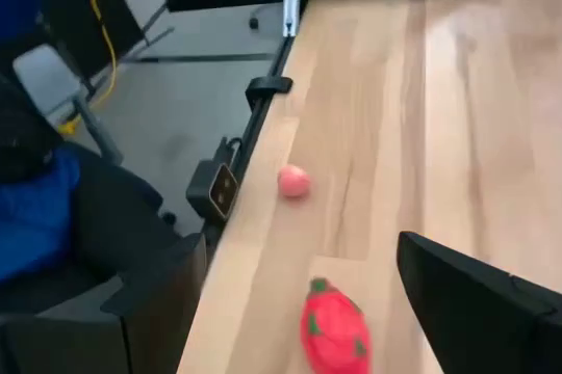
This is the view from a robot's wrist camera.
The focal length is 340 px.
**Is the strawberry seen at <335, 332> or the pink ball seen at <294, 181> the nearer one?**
The strawberry.

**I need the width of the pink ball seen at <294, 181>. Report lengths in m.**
0.032 m.

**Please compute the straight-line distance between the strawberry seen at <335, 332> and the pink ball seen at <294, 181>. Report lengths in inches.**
5.9 in.

